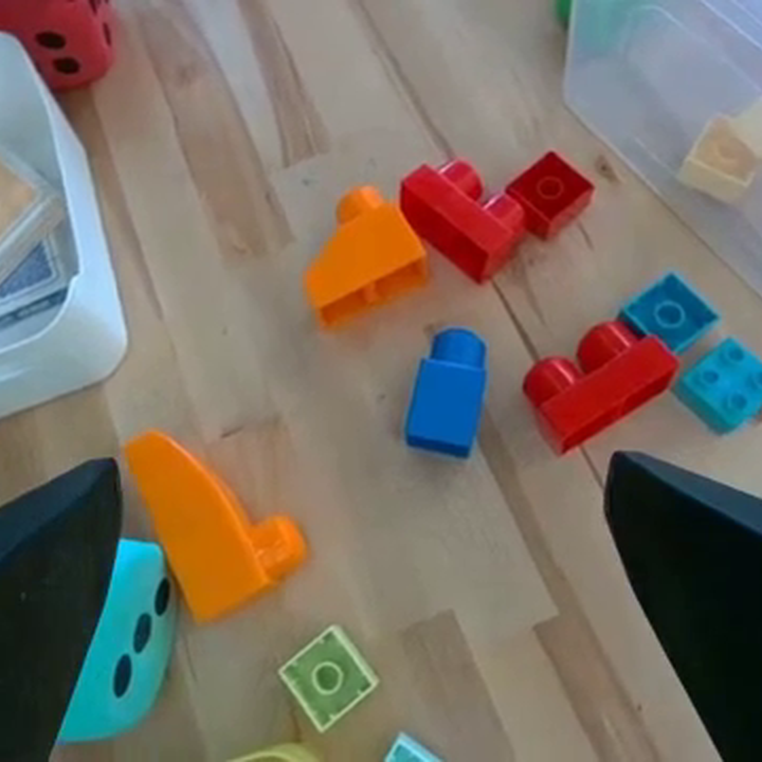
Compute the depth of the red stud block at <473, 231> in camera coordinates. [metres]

Maybe 0.345 m.

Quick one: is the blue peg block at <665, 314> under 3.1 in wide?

Yep

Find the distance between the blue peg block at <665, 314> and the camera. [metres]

Somewhere near 0.327 m.

